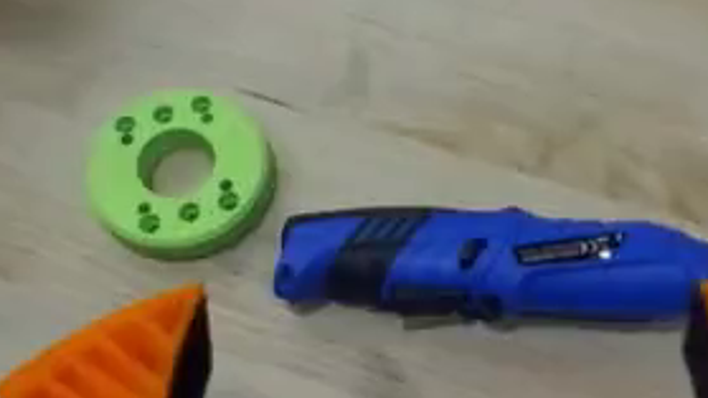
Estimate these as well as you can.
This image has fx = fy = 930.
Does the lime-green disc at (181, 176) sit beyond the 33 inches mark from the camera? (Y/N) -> N
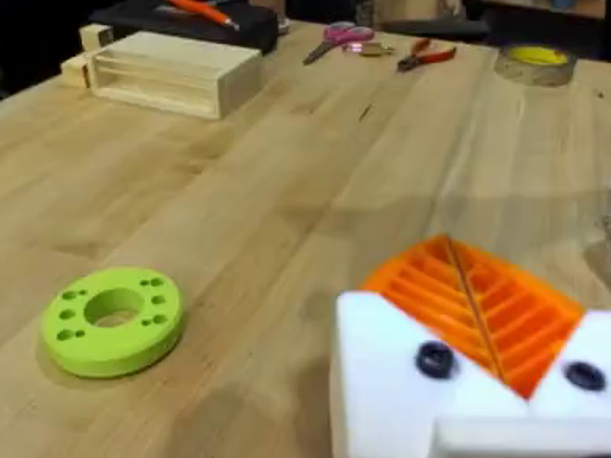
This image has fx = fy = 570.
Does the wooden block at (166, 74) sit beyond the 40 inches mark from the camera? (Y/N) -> N
